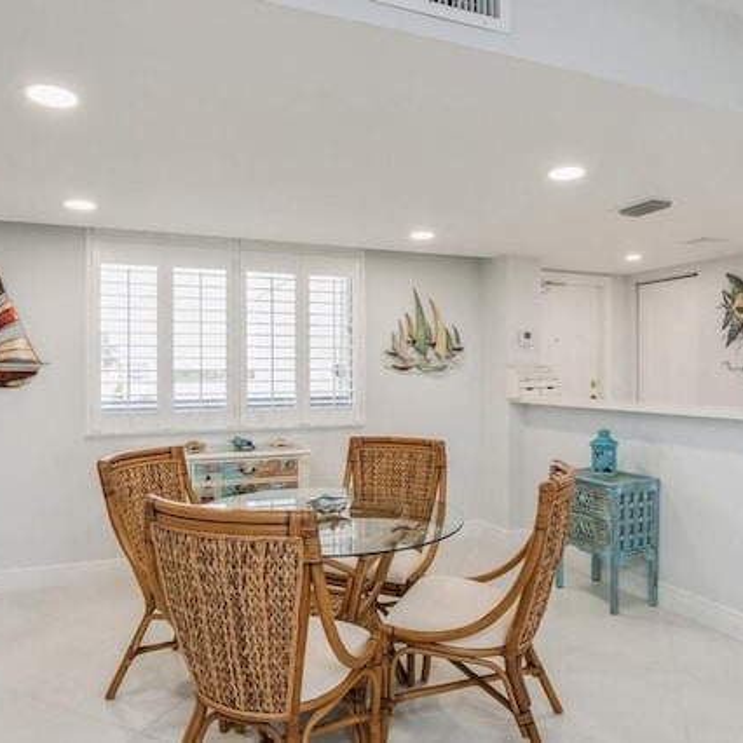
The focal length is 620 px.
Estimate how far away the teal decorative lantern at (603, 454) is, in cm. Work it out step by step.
Opposite edges: (603, 428), (603, 475)
True size ≈ 27.7 cm
Apparent size = 475 − 428 = 47 px
Depth = focal length × true size / apparent size = 620 × 27.7 / 47 = 365.4 cm
